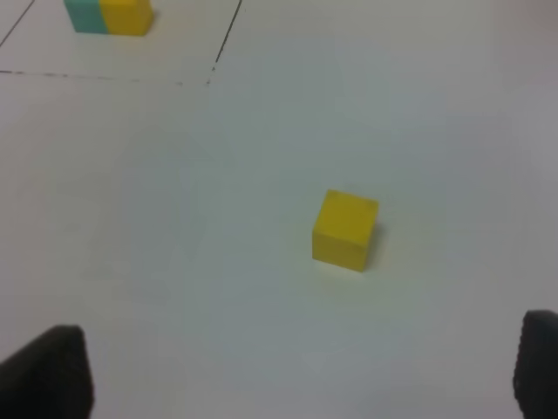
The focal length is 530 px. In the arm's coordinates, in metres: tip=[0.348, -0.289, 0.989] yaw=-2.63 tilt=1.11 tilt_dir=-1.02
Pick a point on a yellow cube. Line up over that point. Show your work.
Yellow cube: pixel (345, 230)
Where the gripper would land: below the image
Offset right in the image ≈ 0.038 m
Offset up in the image ≈ 0.177 m
Image right, in the arm's axes = (cos(yaw), sin(yaw)) = (cos(-2.63), sin(-2.63)) = (-0.872, -0.490)
Image up, in the arm's axes = (-sin(yaw), cos(yaw)) = (0.490, -0.872)
Move = offset right × image right + offset up × image up = 0.038 × (-0.872, -0.490) + 0.177 × (0.490, -0.872) = (0.054, -0.173) m
Goal = tip + move = (0.348, -0.289) + (0.054, -0.173) = (0.402, -0.462) m
Length of the move = √(0.054² + (-0.173)²) = 0.181 m
Lined up before the move (within 0.02 m)? 0.181 ≥ 0.02, so no
